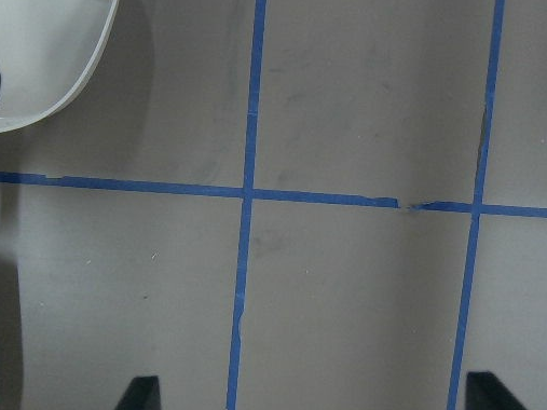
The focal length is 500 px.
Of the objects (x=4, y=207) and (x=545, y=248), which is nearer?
(x=4, y=207)

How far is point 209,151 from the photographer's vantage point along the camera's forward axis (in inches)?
18.94

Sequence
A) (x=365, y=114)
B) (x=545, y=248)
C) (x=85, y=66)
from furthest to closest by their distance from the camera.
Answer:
(x=545, y=248) → (x=365, y=114) → (x=85, y=66)

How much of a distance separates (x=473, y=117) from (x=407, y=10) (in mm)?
125

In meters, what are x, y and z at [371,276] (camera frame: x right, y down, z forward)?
(0.101, 0.074, 0.512)

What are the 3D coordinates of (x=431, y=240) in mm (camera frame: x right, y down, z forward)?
(163, 36, 514)

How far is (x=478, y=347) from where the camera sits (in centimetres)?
53.4

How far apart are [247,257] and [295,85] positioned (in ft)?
0.573

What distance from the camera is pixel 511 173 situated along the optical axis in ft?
1.685

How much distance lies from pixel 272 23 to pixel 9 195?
0.296 metres

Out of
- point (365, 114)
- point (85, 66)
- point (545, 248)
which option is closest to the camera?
point (85, 66)

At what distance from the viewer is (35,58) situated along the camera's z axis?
45.5 centimetres

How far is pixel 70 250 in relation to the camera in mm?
480

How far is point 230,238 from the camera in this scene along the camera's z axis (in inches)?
19.42

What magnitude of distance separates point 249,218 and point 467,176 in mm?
227

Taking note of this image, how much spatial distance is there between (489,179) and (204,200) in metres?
0.292

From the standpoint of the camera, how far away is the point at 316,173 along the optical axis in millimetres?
494

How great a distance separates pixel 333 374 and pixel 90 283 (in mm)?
264

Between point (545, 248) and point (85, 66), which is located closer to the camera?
point (85, 66)

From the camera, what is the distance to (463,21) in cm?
49.0

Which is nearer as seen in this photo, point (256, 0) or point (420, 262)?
point (256, 0)

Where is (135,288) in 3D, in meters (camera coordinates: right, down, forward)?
(-0.135, 0.082, 0.490)

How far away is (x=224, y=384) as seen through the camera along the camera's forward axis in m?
0.511
